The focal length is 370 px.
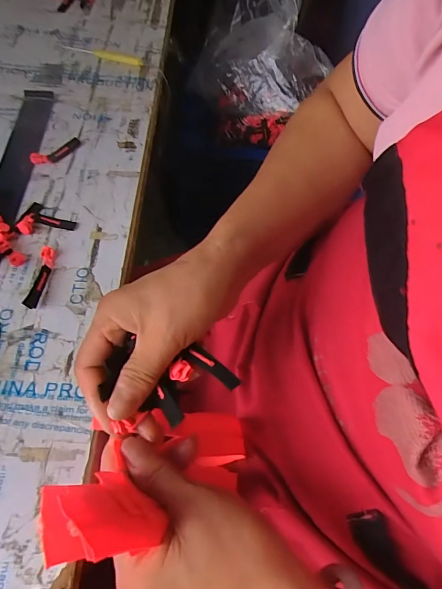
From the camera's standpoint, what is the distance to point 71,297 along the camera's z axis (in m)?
0.366

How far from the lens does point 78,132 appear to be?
47.4cm

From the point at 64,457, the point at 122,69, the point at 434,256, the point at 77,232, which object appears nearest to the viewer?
the point at 434,256

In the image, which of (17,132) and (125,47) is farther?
(125,47)

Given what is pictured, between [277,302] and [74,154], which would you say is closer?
[277,302]

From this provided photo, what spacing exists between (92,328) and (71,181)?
26.7 cm

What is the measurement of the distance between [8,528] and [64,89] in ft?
1.703

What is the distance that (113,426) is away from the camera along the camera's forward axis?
0.228 m

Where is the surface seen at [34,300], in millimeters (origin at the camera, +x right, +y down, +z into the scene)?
(-179, 6, 355)

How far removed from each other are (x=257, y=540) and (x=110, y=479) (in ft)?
0.275

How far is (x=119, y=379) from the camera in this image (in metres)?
0.232

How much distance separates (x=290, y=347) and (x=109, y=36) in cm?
57.5

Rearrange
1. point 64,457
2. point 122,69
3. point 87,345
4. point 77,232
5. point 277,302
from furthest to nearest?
point 122,69
point 77,232
point 277,302
point 64,457
point 87,345

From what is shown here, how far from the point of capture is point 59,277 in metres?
0.376

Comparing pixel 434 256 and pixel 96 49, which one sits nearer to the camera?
pixel 434 256

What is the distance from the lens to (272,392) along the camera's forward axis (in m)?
0.321

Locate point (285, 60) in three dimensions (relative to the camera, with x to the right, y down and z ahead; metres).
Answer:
(0.118, -0.430, 0.681)

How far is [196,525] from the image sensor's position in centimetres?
19.4

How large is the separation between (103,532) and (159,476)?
63mm

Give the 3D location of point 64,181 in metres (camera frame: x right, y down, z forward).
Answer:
(-0.183, -0.133, 0.436)

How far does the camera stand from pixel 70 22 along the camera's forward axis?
0.593 meters

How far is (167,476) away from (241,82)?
2.232ft

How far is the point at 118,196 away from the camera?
17.04 inches
